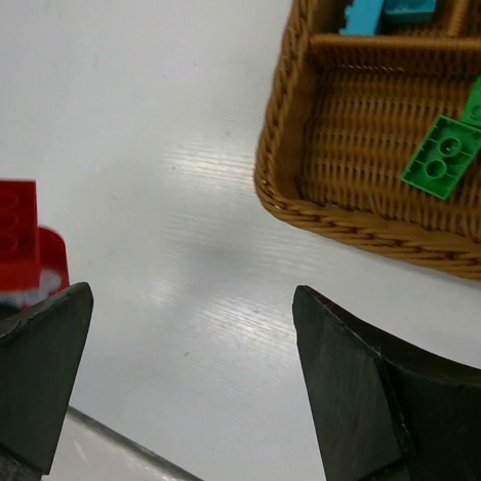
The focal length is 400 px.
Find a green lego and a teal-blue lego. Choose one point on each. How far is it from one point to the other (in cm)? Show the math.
Green lego: pixel (450, 146), depth ≈ 26.5 cm
Teal-blue lego: pixel (368, 25), depth ≈ 27.6 cm
Difference in the image plane ≈ 10.0 cm
Depth difference = 27.6 - 26.5 = 1.1 cm
Straight-line distance = sqrt(difference in the image plane^2 + depth difference^2) = sqrt(10.0^2 + 1.1^2) = 10.1 cm
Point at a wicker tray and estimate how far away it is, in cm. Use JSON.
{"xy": [357, 99], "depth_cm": 30.9}
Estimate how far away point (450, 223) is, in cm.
27.8
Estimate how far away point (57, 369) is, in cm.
11.7
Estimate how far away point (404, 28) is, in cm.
29.3
